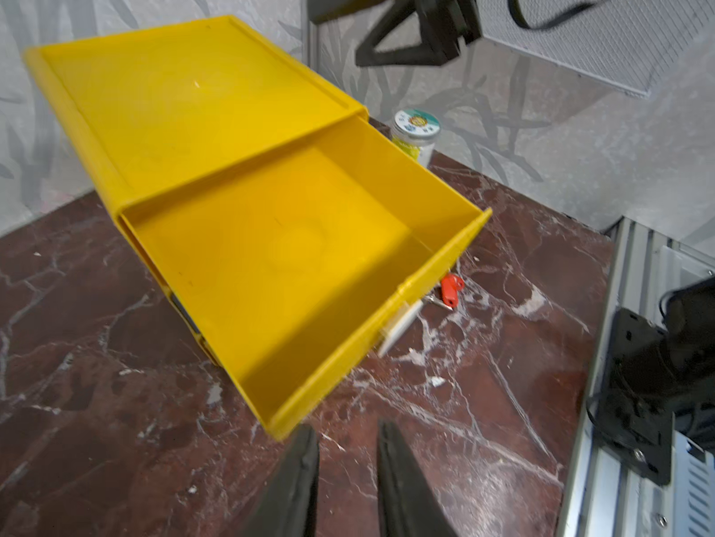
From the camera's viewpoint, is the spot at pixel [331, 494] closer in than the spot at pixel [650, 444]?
yes
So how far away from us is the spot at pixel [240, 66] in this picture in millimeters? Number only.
257
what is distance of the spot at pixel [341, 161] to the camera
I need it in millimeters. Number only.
291
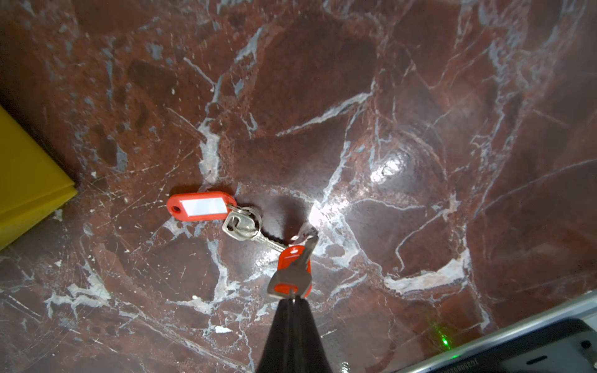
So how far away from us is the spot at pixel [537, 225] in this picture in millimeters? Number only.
144
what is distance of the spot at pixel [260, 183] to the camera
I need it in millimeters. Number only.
143
